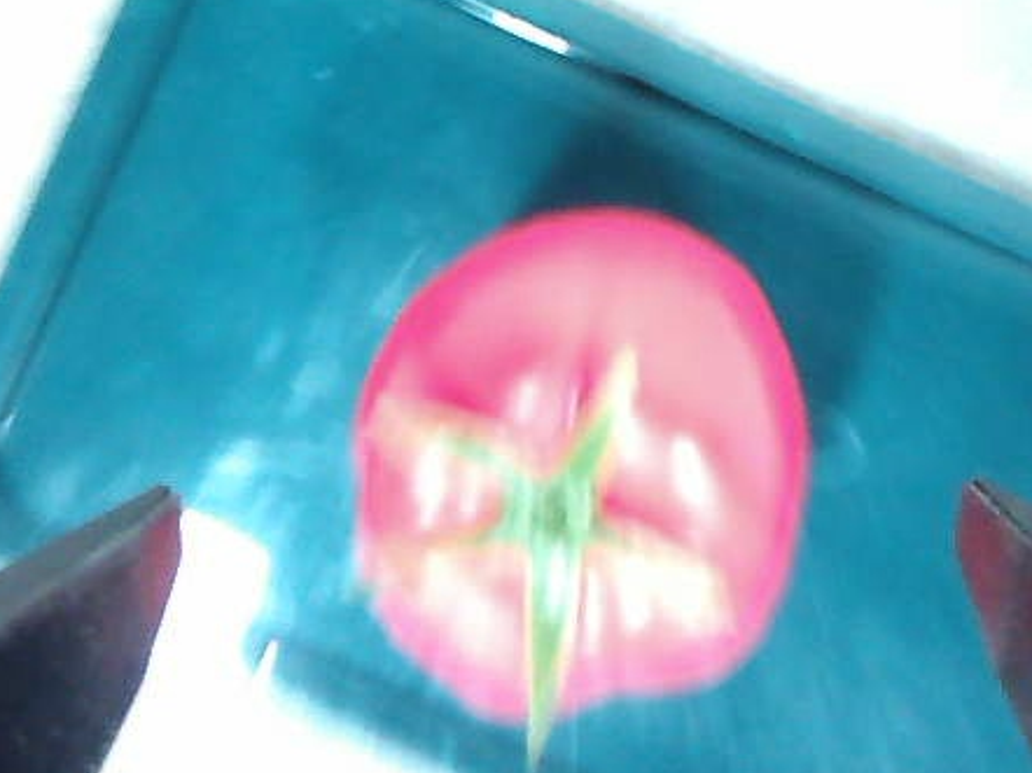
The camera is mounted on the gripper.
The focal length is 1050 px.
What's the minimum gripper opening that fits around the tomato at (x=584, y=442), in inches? 2.9 in.
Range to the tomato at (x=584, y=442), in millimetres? 147 mm.
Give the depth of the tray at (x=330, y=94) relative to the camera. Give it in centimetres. 21.6 cm.
